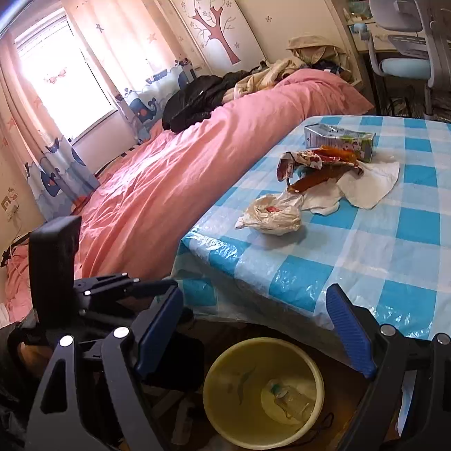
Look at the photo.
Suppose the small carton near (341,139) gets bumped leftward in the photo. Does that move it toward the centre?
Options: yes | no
yes

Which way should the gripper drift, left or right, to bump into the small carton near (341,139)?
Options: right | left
right

